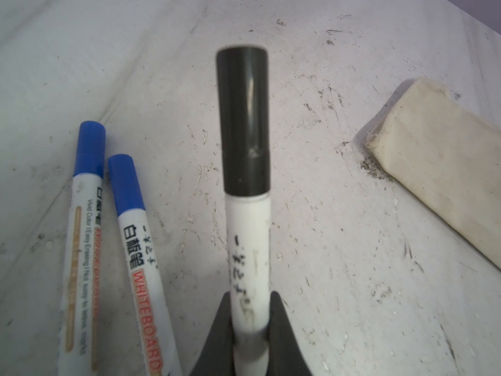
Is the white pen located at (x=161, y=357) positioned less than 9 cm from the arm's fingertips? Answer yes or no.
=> yes
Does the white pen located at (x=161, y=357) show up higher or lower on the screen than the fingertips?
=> lower
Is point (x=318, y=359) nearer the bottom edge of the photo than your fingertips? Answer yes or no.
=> yes
